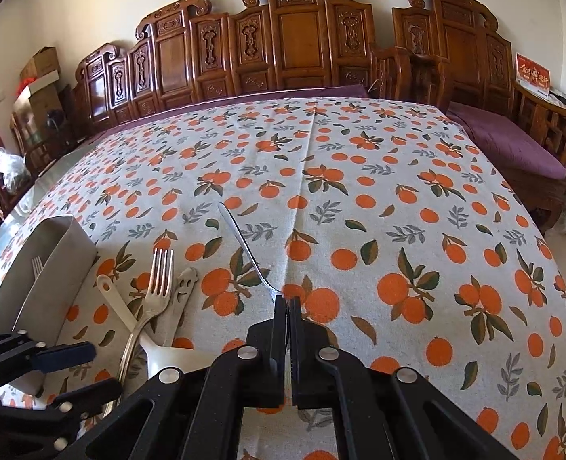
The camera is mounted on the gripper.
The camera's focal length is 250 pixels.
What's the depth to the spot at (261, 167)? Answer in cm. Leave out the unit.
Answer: 31.0
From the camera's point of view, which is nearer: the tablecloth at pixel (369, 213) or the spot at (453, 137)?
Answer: tablecloth at pixel (369, 213)
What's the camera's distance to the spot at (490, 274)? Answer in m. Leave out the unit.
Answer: 0.158
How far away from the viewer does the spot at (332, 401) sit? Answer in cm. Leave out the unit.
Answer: 6.2
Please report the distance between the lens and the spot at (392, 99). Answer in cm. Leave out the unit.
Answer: 64.3
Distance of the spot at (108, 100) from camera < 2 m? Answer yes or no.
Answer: Yes
